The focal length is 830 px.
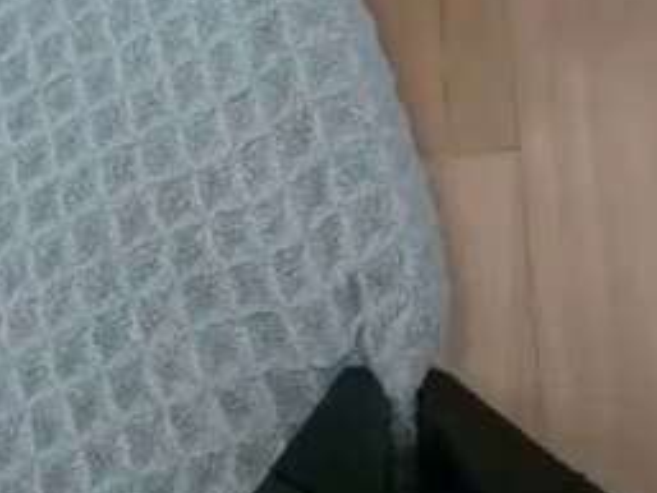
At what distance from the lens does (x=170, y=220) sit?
0.341 feet

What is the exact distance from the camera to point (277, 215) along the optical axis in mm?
102

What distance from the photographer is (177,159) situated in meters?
0.105

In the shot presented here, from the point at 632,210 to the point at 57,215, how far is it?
2.83 inches

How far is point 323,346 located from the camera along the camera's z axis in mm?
100

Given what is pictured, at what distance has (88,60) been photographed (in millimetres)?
111

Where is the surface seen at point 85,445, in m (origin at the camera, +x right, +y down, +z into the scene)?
(-0.031, 0.025, 0.103)

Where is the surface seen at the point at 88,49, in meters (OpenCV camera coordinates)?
(-0.032, -0.026, 0.111)

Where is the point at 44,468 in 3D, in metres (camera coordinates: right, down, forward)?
(-0.036, 0.028, 0.104)

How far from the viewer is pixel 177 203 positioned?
0.104 metres

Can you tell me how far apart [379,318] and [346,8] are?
1.54 inches

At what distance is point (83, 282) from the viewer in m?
0.105

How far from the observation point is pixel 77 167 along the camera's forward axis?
0.108m

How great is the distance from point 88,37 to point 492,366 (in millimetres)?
68

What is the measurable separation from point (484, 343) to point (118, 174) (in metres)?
0.051

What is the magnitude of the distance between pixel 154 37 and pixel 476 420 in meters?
0.064

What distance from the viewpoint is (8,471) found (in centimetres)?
10.5

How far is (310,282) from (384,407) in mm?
18
